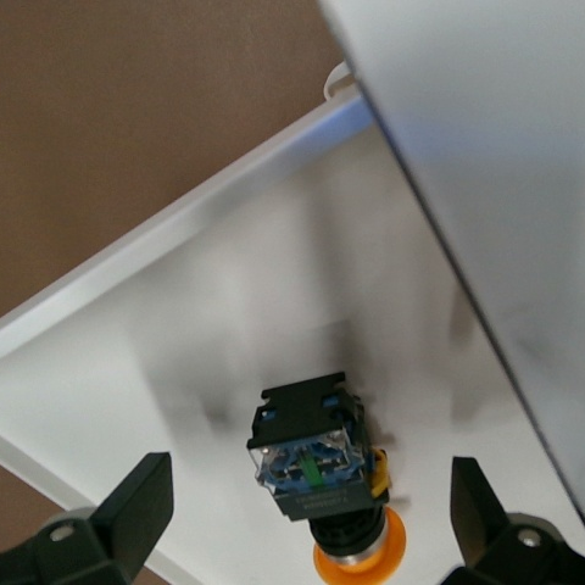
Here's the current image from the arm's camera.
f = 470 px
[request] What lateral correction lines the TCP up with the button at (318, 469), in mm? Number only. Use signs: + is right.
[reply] 2
